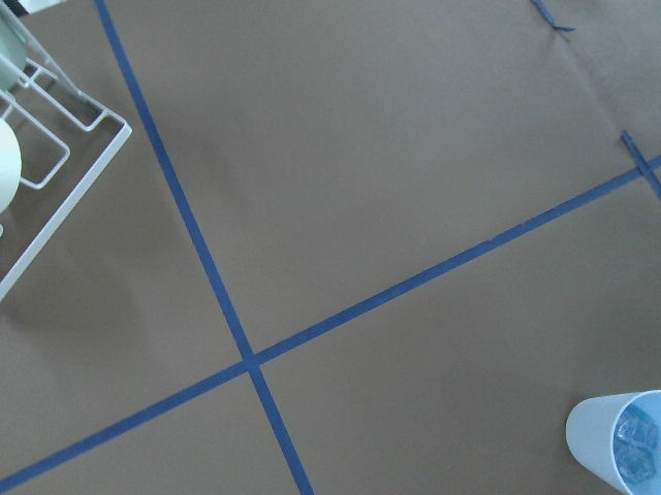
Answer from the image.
Is the camera more than 85 centimetres away from the spot at pixel (162,359)? Yes or no?
Answer:
No
Depth reading at the spot at pixel (6,317), in centimeters?
Answer:
39.6 centimetres
What distance is the spot at pixel (98,326) from the camera at, in centimeters?
Answer:
39.7 centimetres
Estimate the distance that separates the spot at pixel (360,297) and the spot at pixel (142,364). Give it in centimeters.
Answer:
18.8 centimetres
Estimate the distance from the camera to the spot at pixel (360,297). Give it in centimeters.
Answer:
40.8 centimetres
In the actual world, the spot at pixel (229,306) is how far from the spot at pixel (98,326), in centimeters?
Answer:
10.8 centimetres
